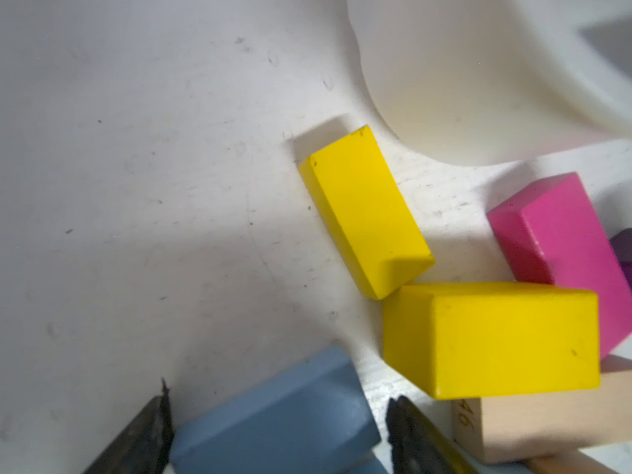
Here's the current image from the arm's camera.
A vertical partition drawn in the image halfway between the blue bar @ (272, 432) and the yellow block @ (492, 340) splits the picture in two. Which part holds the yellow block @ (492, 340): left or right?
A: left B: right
B
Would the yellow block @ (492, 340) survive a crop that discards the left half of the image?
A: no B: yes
B
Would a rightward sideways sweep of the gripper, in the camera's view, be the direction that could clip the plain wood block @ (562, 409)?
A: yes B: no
A
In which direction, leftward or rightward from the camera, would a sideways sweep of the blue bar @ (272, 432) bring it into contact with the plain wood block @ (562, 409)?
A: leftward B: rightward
B
